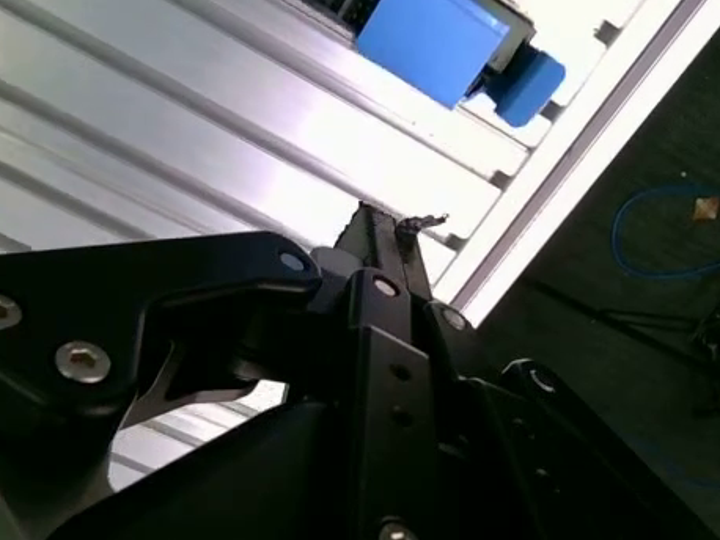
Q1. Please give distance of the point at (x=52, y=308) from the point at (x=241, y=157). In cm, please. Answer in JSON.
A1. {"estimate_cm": 23.8}

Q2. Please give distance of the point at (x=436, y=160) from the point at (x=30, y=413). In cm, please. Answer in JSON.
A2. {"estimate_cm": 26.3}

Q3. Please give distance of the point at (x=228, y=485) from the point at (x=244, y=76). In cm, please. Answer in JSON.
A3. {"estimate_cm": 25.0}

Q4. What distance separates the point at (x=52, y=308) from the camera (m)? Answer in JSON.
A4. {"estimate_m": 0.077}

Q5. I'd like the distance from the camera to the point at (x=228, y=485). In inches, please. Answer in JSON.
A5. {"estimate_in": 2.7}

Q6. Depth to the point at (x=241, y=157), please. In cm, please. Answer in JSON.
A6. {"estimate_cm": 30.6}

